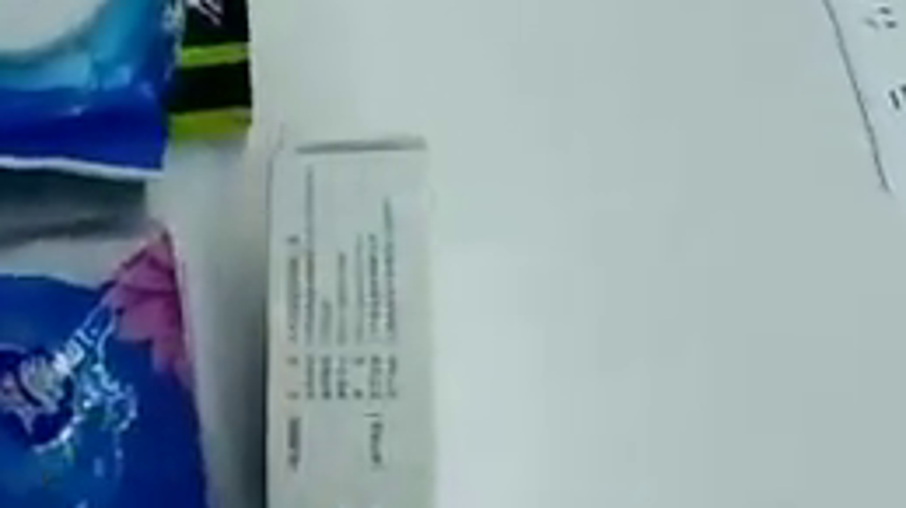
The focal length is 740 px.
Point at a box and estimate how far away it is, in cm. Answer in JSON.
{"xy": [355, 362], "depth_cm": 12.4}
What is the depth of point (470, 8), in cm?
20.9
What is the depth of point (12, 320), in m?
0.12
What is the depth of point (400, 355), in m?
0.12
